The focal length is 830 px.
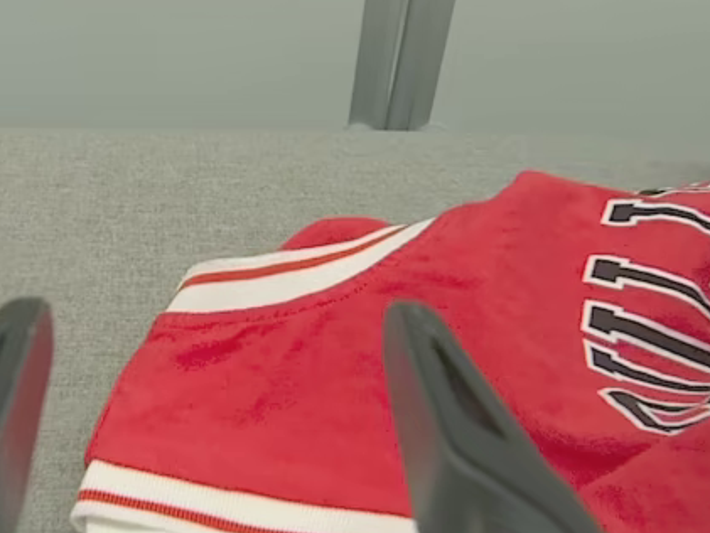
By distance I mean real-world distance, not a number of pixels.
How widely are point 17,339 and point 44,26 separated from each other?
2.049 ft

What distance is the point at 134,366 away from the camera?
23.7 cm

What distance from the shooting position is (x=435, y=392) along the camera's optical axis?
0.298ft

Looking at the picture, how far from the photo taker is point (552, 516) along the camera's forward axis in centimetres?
7.7

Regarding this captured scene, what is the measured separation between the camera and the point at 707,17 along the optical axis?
2.494 feet

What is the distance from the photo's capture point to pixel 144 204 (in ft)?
1.085

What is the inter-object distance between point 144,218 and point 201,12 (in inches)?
15.45

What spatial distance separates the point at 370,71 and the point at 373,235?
471 mm

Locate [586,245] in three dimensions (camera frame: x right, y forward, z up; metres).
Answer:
(0.072, 0.284, 0.007)

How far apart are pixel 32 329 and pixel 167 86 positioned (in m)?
0.633

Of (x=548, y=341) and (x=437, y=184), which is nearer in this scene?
(x=548, y=341)

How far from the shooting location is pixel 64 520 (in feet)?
0.655

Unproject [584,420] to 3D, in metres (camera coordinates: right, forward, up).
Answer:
(0.059, 0.231, -0.041)

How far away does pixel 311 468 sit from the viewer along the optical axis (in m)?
0.215

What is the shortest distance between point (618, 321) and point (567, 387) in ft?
0.116

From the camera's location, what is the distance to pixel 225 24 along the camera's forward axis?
2.211ft

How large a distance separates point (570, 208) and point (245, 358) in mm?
125

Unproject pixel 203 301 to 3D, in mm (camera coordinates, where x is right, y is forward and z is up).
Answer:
(-47, 253, -11)

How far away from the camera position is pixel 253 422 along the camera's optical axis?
0.740 feet
